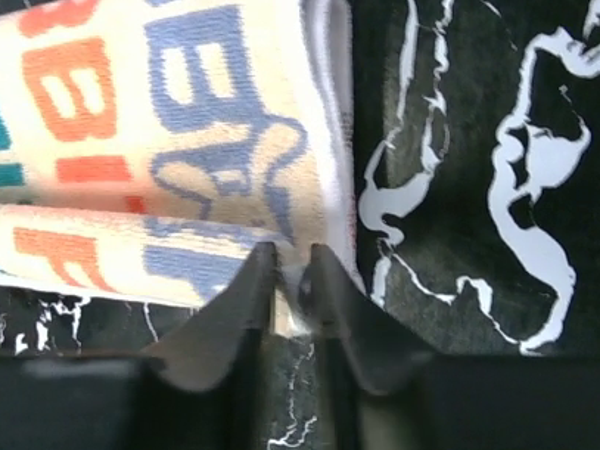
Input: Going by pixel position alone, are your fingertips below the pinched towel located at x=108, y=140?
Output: yes
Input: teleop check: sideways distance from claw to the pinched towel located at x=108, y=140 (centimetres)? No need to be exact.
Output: 6 to the left
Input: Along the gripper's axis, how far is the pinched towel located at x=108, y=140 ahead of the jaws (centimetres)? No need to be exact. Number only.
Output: 6
